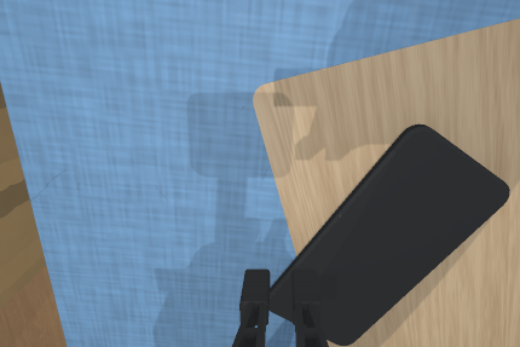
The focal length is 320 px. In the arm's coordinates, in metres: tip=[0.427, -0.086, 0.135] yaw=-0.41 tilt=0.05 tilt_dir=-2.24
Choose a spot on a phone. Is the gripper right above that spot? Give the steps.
Phone: pixel (393, 231)
Going straight down, the gripper lands at: (283, 180)
Gap right in the picture ~ 0.068 m
Gap up in the picture ~ -0.029 m
Picture right, in the arm's axes = (cos(yaw), sin(yaw)) = (cos(-0.41), sin(-0.41)) = (0.917, -0.399)
Picture up, in the arm's axes = (-sin(yaw), cos(yaw)) = (0.399, 0.917)
Move = gap right * picture right + gap up * picture up = 0.068 * (0.917, -0.399) + (-0.029) * (0.399, 0.917) = (0.051, -0.054) m
Target = tip + move = (0.427, -0.086) + (0.051, -0.054) = (0.478, -0.140) m
Distance to move = sqrt(0.051**2 + (-0.054)**2) = 0.074 m
Lined up (within 0.02 m)? 0.074 >= 0.02, so no
